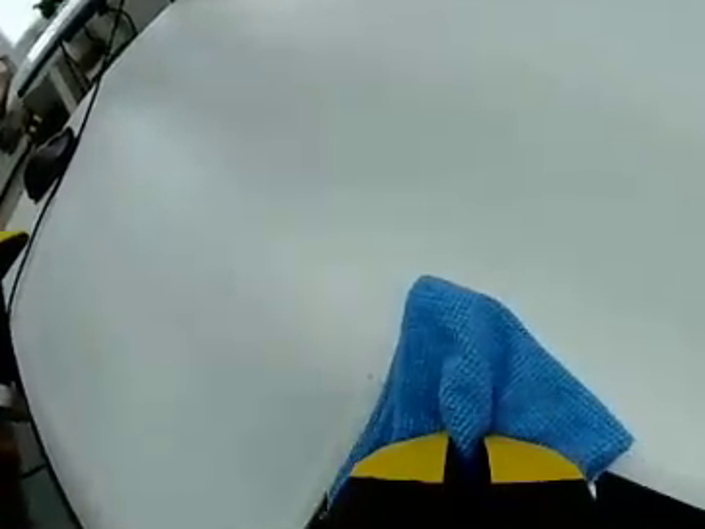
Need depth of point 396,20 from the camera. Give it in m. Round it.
The depth is 0.25 m.
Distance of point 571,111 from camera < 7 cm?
No
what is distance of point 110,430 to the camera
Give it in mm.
That's 205 mm.
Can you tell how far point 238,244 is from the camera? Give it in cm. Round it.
Around 21 cm.
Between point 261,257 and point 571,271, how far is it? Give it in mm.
Approximately 143 mm.
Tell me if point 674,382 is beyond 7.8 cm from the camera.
Yes
